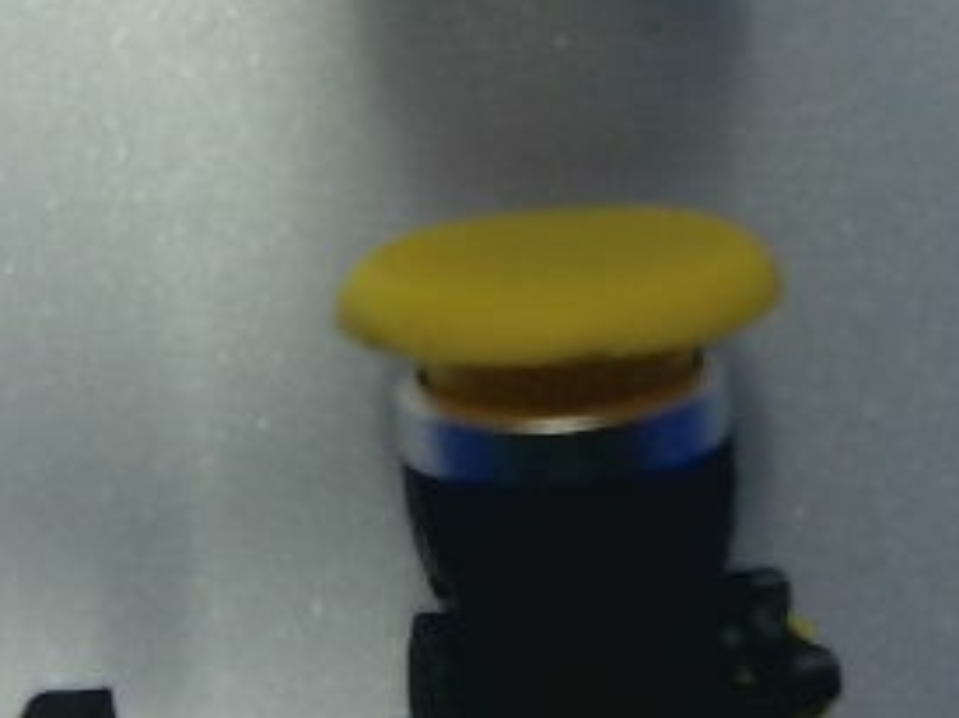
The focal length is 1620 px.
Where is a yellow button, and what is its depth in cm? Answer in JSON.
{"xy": [544, 288], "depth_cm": 13.8}
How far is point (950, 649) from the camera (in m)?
0.167
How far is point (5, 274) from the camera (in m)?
0.160
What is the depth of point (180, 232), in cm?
16.0
